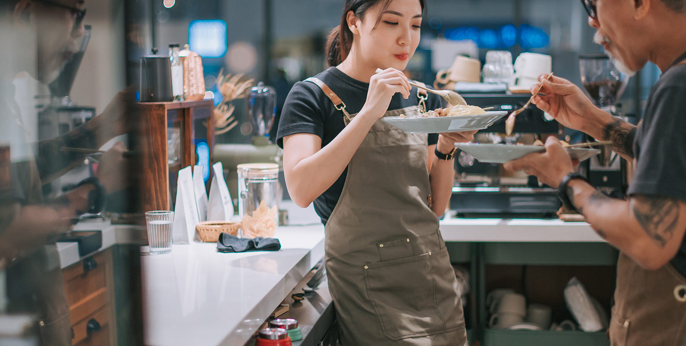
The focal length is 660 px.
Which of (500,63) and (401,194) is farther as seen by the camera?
(500,63)

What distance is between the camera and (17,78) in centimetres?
29

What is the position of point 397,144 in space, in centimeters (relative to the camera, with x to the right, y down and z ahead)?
(16, -8, 192)

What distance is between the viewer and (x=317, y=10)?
220 inches

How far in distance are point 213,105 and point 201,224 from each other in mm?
700

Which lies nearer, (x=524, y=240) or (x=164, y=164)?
(x=164, y=164)

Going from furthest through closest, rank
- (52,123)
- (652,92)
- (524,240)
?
(524,240) > (652,92) > (52,123)

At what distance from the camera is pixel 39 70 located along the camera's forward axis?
0.29 m

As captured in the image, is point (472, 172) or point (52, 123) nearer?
point (52, 123)

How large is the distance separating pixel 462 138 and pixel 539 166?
504 mm

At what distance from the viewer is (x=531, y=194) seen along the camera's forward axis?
2.95 meters

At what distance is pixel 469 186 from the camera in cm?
306

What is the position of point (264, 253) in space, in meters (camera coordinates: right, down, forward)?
(-0.26, 0.26, 2.17)

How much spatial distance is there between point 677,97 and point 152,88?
162 cm

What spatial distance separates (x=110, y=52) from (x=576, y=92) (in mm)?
1606

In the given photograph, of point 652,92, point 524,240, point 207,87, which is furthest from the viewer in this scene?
point 207,87

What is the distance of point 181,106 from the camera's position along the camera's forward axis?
92.2 inches

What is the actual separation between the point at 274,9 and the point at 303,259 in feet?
11.5

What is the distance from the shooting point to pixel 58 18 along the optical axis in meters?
0.29

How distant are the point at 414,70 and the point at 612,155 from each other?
2605 mm

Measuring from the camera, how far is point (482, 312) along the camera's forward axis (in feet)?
9.84

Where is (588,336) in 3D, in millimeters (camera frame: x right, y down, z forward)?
(1080, 717, 2898)

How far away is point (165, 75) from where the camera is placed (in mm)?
2266
